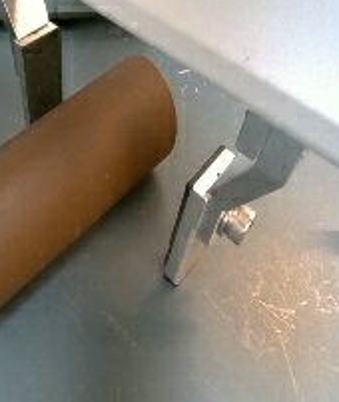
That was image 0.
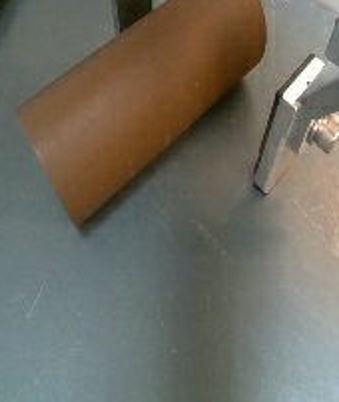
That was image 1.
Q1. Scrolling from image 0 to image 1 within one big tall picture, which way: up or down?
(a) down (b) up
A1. a

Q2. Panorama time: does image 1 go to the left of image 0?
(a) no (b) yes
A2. b

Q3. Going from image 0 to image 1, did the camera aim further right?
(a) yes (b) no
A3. b

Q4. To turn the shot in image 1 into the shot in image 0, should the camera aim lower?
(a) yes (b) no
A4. b

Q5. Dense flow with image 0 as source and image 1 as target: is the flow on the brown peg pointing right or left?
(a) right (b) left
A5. a

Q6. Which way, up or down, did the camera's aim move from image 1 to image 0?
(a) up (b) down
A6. a

